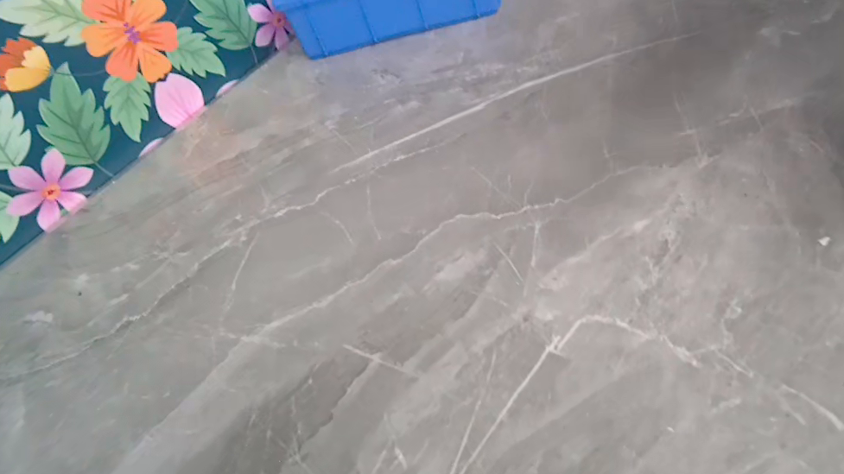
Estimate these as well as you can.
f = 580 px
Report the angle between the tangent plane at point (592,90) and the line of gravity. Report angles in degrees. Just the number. 90
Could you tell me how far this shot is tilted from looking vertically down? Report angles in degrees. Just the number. 44
